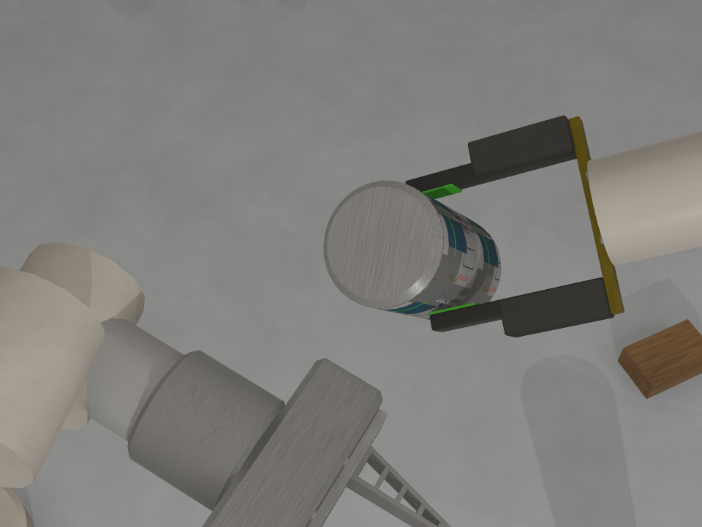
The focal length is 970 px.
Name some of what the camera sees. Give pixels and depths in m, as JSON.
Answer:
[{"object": "can", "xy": [408, 252], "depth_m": 0.485}]

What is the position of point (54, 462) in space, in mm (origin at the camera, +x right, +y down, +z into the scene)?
(-235, 158, 769)

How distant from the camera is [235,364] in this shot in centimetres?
82.5

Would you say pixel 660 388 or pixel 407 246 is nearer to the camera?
pixel 407 246

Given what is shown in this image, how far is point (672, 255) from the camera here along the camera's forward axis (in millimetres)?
902

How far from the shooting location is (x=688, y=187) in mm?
467

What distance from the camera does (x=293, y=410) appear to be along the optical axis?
50.9 centimetres

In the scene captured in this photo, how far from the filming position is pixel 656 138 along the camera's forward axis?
99.3cm

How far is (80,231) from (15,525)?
303mm

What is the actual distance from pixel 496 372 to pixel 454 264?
0.341m

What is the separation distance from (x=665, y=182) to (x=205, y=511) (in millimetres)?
446

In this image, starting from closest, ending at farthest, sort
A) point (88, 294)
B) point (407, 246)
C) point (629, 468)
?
point (407, 246) → point (88, 294) → point (629, 468)

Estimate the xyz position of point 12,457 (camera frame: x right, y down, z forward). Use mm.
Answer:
(-148, 84, 422)

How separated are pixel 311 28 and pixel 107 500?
581mm

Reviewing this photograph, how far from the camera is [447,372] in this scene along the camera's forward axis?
2.701ft

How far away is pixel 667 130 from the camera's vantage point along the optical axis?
100.0 cm

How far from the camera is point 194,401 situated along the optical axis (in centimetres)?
49.3

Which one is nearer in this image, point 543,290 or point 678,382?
point 543,290
